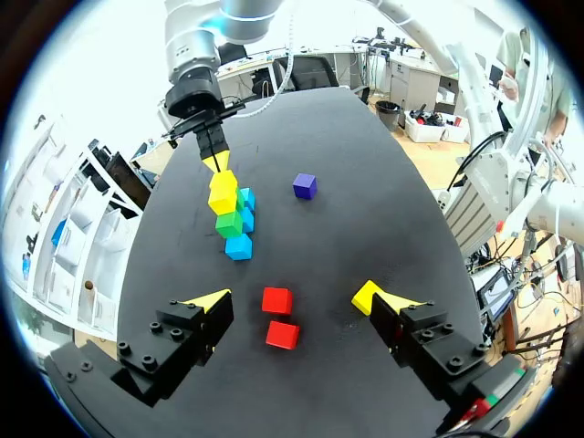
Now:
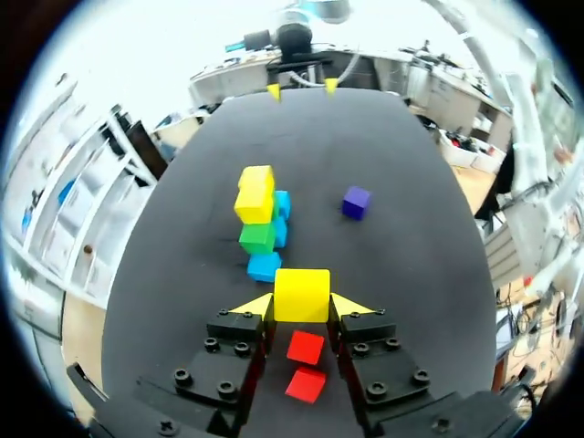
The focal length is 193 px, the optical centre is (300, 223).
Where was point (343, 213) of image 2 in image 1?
[296, 196]
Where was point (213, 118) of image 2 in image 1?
[185, 140]
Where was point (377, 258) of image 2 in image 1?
[329, 226]
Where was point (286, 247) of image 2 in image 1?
[255, 231]
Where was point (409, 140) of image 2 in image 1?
[355, 126]
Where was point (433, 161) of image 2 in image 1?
[379, 139]
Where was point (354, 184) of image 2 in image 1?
[303, 171]
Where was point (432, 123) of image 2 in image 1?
[396, 107]
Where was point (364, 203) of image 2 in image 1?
[310, 184]
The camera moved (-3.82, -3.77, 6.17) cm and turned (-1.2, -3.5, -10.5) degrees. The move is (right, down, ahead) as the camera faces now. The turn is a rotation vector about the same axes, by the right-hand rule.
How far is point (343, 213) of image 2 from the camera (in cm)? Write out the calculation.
Same point in image 1: (296, 196)
Lens distortion: small
Corrected for the turn = (296, 196) rotated by (1.2, 3.5, 10.5) degrees = (313, 193)
Disparity in x = 313 - 343 = -30 px
Pixels from centre = 313 - 300 = 13 px
Depth = (focal length * move right - pixels from centre * move ahead) / disparity = (193 * (-3.82) - 13 * 6.17) / (-30) = (-737.26 - 80.21) / (-30) = -817.47 / (-30) = 27.2 cm
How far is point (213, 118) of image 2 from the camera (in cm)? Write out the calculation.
Same point in image 1: (185, 140)
Lens distortion: too large to triangulate
Estimated depth ≈ 53.8 cm
